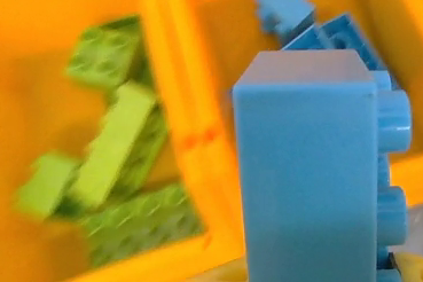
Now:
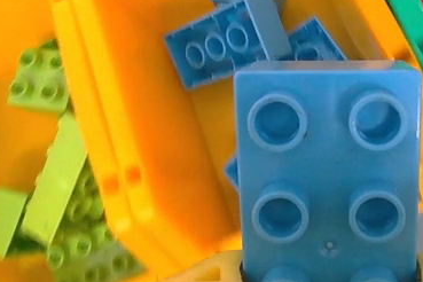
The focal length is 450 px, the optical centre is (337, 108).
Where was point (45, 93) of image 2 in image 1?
[103, 67]
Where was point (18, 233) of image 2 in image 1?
[61, 196]
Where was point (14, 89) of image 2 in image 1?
[74, 62]
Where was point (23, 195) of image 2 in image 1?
[72, 161]
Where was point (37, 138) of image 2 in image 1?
[79, 112]
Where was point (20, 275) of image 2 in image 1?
[50, 242]
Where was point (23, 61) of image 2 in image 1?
[84, 37]
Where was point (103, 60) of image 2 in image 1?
[187, 34]
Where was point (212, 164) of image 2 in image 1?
hidden
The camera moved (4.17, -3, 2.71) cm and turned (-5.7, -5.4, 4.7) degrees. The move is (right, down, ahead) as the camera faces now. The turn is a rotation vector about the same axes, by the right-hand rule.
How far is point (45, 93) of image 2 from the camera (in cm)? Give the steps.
In image 1: (103, 67)
Lens distortion: small
With the camera's turn undone = (103, 67) rotated by (5.7, 5.4, -4.7) degrees = (148, 41)
Disparity in x = 148 - 45 = 103 px
Pixels from centre = 148 - 337 = -189 px
Depth = (focal length × move right - pixels from centre × move ahead) / disparity = (450 × 4.17 - (-189) × 2.71) / 103 = (1876.5 - (-512.19)) / 103 = 2388.69 / 103 = 23.2 cm
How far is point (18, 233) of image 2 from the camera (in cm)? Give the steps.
In image 1: (61, 196)
Lens distortion: small
With the camera's turn undone = (61, 196) rotated by (5.7, 5.4, -4.7) degrees = (126, 166)
Disparity in x = 126 - 18 = 108 px
Pixels from centre = 126 - 337 = -211 px
Depth = (focal length × move right - pixels from centre × move ahead) / disparity = (450 × 4.17 - (-211) × 2.71) / 108 = (1876.5 - (-571.81)) / 108 = 2448.31 / 108 = 22.7 cm
